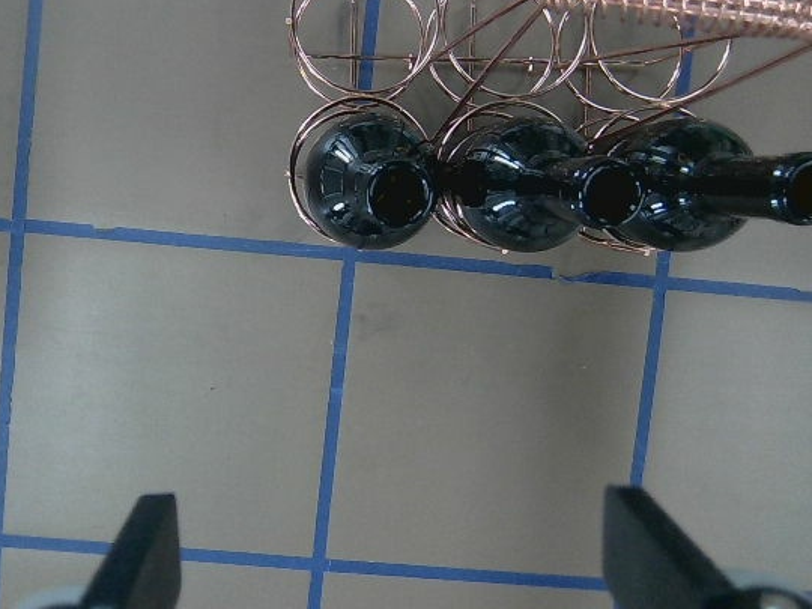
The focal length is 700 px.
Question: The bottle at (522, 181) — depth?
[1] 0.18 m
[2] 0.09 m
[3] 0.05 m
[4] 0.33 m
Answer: [4] 0.33 m

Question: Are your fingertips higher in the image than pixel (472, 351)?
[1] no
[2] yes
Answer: [1] no

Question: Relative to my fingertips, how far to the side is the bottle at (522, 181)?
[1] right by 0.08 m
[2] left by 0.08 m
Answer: [1] right by 0.08 m

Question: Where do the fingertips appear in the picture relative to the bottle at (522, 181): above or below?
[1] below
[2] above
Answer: [1] below

